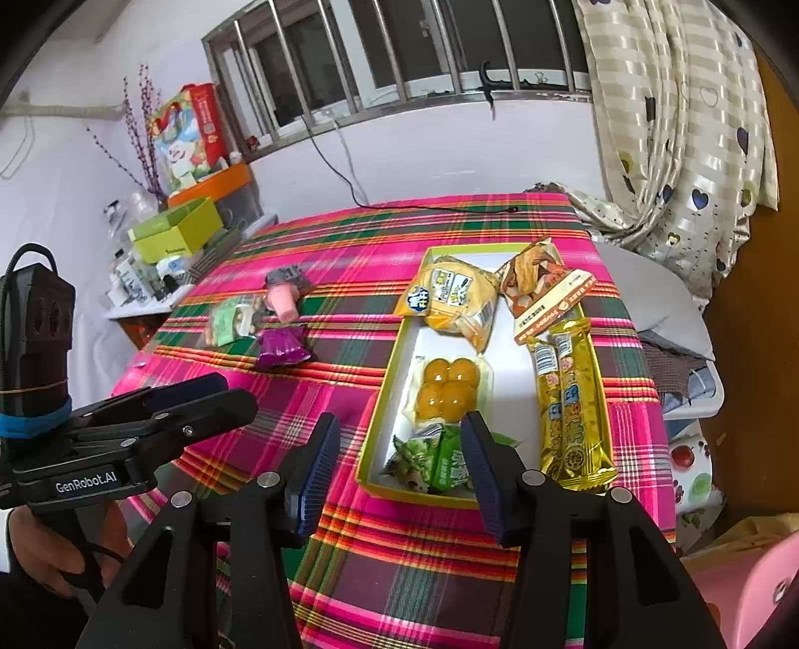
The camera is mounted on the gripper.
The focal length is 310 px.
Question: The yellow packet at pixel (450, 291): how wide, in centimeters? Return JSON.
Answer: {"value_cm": 7.6}

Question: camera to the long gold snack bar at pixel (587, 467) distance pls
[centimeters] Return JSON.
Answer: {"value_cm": 13.2}

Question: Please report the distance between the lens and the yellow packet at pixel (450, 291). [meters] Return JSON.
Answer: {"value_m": 0.260}

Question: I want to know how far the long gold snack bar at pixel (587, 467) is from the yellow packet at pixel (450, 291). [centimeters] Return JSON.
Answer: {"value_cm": 17.8}

